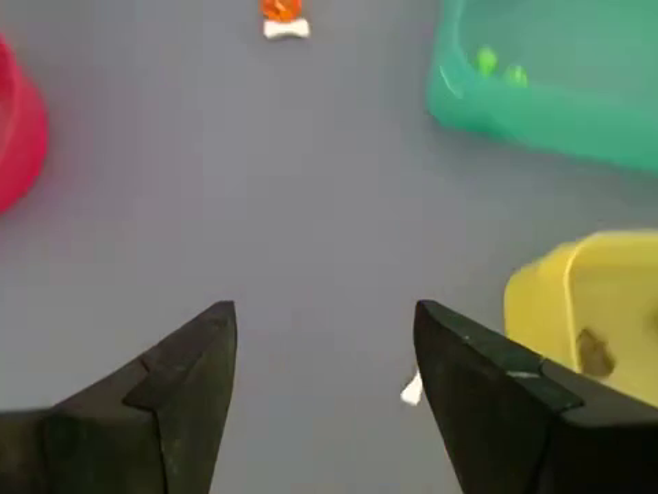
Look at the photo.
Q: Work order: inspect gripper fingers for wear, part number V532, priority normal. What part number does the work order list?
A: V532
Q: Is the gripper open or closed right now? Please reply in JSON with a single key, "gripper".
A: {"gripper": "open"}
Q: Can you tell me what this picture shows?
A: Two dark gripper fingers reach over a grey surface with pink, green and yellow containers around the edges and a few small white and orange items lying about.
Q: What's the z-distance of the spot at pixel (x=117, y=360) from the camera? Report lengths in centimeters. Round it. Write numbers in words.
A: Twenty-two centimetres.
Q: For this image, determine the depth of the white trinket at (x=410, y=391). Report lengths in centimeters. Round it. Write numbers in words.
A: Twenty-three centimetres.
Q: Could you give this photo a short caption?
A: Gripper above colourful containers and small objects
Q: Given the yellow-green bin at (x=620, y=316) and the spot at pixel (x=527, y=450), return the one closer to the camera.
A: The spot at pixel (x=527, y=450).
